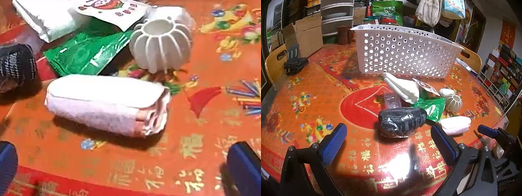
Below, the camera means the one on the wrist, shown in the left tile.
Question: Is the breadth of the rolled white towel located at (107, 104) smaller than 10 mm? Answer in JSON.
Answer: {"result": false}

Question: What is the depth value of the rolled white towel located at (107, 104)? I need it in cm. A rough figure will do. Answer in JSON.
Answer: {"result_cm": 14}

